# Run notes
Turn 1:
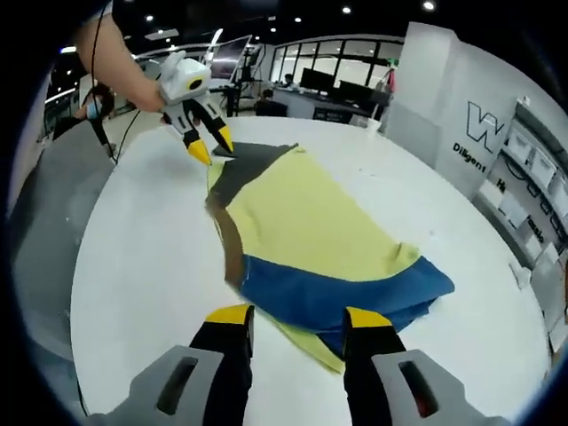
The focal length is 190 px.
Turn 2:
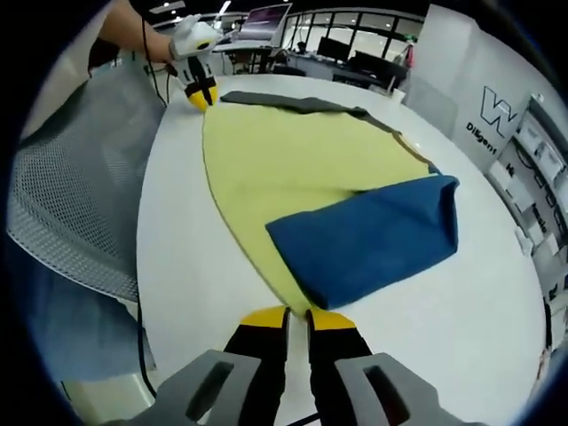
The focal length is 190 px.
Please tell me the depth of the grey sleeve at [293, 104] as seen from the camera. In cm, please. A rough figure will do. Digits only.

34

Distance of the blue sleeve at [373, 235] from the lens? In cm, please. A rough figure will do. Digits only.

17

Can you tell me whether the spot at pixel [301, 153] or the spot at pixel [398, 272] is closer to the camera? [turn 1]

spot at pixel [398, 272]

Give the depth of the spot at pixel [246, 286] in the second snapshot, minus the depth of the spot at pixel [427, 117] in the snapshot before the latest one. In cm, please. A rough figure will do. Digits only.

-151

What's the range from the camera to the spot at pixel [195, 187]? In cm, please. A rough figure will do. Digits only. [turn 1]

27

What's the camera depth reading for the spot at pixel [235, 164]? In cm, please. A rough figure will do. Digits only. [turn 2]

20

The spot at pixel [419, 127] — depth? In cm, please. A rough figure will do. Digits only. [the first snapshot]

91

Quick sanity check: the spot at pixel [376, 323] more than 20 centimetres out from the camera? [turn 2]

no

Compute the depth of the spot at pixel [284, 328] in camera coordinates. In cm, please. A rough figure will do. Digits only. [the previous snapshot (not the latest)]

15

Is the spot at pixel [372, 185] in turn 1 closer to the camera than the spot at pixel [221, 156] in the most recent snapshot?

no

